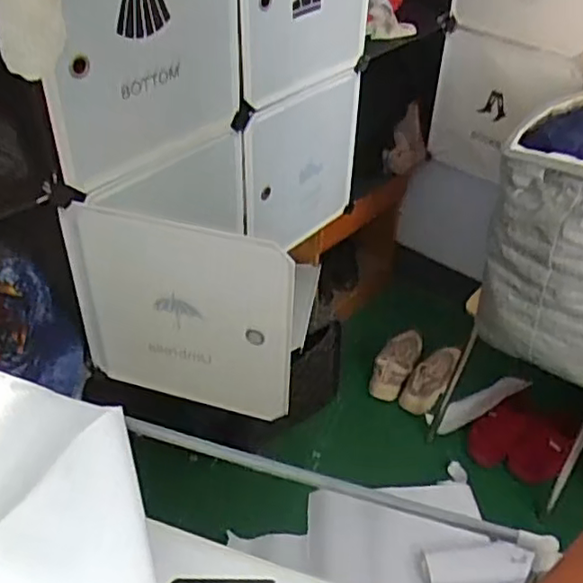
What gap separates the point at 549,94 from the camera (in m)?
1.601

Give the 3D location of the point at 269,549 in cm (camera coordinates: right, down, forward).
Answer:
(-4.9, 57.9, 144.4)

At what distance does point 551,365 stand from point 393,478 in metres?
0.555

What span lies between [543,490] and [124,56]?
1.354 meters

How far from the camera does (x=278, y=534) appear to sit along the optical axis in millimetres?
1450

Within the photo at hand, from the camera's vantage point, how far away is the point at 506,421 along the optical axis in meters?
1.636

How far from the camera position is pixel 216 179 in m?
1.178

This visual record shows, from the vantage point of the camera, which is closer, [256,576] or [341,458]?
[256,576]

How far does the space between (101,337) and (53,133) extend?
0.373 meters

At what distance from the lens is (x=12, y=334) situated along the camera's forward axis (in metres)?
1.107

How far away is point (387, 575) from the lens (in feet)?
4.569

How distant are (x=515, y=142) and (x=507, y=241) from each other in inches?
7.37

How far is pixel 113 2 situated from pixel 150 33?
0.091 metres

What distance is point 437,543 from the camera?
1450 millimetres

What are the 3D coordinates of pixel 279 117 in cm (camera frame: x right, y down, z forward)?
(-2.2, -32.7, 120.0)

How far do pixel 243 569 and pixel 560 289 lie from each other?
31.75 inches

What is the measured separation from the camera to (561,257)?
1.131 m

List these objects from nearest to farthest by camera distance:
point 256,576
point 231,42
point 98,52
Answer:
point 256,576 → point 98,52 → point 231,42

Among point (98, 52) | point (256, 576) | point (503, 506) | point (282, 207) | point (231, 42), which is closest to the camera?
point (256, 576)

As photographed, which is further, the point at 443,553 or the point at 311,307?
the point at 311,307

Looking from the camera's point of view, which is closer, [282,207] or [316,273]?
[282,207]

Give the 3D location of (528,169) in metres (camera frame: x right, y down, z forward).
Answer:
(0.424, -0.218, 1.127)

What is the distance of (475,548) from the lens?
1.430m
